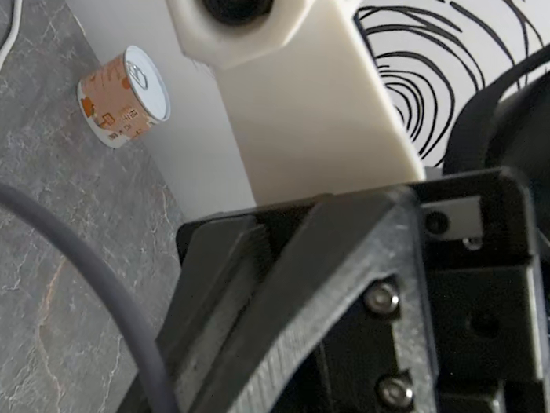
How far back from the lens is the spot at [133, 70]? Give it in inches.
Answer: 19.8
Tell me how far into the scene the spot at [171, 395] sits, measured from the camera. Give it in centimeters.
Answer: 9.0
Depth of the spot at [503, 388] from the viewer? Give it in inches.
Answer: 5.5
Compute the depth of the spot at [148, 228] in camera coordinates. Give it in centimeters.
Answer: 54.5
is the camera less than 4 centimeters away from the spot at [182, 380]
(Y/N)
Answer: N
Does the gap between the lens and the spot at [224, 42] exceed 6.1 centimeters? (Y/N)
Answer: Y
